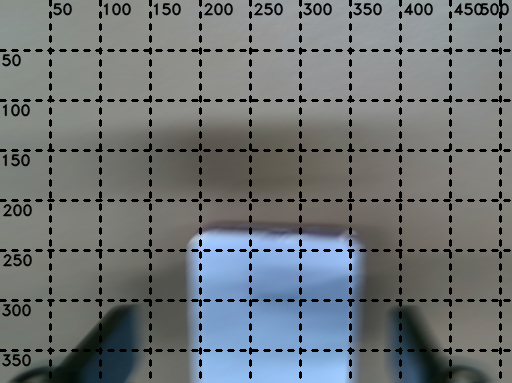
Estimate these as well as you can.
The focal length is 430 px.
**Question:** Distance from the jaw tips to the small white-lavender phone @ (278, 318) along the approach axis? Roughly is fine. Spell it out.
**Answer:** three centimetres

